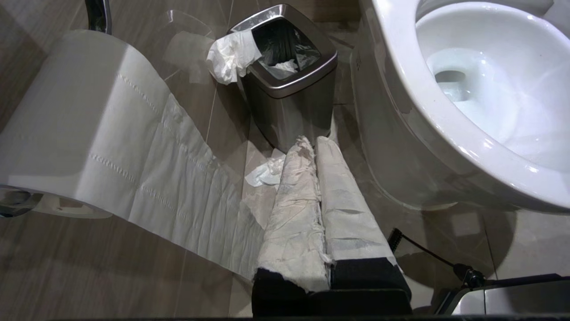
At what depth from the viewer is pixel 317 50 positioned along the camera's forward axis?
0.602m

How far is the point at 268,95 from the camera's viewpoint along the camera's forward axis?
23.00 inches

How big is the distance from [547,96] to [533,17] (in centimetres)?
14.7

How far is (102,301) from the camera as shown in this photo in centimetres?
27.9

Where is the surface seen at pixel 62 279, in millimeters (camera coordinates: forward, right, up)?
(236, -183, -92)

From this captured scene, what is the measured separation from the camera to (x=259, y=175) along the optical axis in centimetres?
80.8

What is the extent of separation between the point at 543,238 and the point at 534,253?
0.149 feet

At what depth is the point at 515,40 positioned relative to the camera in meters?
0.529

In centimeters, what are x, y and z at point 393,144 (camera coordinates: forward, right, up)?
(61.2, 23.0, 4.8)

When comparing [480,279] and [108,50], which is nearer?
[108,50]

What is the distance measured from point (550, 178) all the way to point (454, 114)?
118 mm

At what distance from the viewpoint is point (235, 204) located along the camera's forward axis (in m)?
0.394

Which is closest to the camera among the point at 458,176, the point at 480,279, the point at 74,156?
the point at 74,156

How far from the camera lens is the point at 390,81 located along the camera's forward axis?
0.437 meters

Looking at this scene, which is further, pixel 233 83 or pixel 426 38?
pixel 233 83

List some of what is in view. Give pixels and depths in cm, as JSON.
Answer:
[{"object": "bowl", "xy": [400, 112], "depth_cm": 42.9}, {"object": "toilet paper roll", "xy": [67, 120], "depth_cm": 15.1}]

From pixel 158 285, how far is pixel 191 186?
0.196 m

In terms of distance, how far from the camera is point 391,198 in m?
0.739
